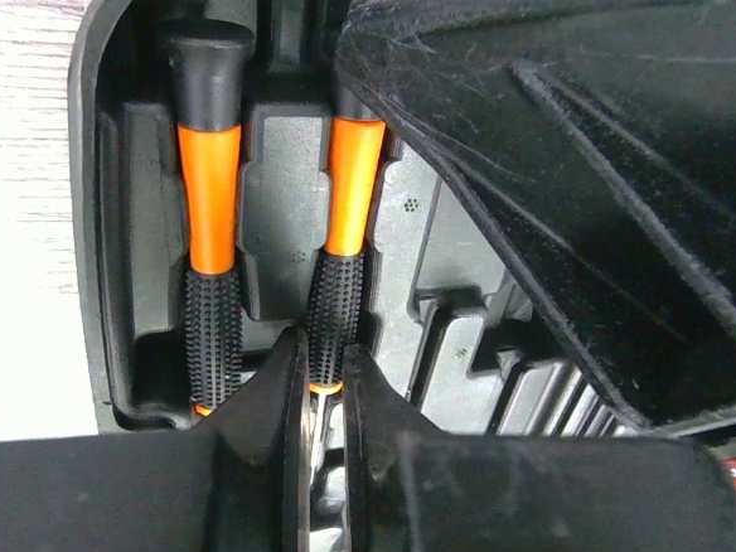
> Depth estimate for pixel column 248, row 401, please.
~9.3 centimetres
> Q: distance between pixel column 68, row 217 and pixel column 6, row 233?
~1.4 centimetres
> Compute the depth of pixel column 223, row 356 in camera coordinates.
~12.5 centimetres
> Which of these two is further from the camera: pixel column 107, row 150, pixel column 577, row 407?
pixel column 577, row 407
> what is distance between pixel column 107, row 150 and pixel column 223, row 356
~5.3 centimetres
> Find out if pixel column 6, row 233 is farther than 5 centimetres from the camera
Answer yes or no.
yes
> Please determine how far apart pixel column 130, row 247 and pixel column 577, row 407 are.
~15.6 centimetres
> Depth of pixel column 130, row 247 from the viewer?
~10.5 centimetres
